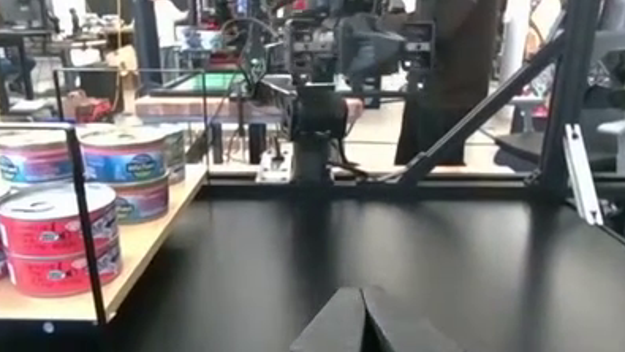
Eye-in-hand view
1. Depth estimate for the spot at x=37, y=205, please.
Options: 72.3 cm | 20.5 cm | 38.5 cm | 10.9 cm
38.5 cm
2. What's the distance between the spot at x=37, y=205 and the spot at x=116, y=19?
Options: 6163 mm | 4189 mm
4189 mm
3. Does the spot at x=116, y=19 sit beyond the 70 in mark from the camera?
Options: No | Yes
Yes
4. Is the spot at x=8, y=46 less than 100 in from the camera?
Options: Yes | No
No
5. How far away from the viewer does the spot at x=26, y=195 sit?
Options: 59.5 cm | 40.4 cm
40.4 cm
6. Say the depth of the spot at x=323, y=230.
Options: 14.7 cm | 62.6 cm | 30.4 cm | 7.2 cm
62.6 cm
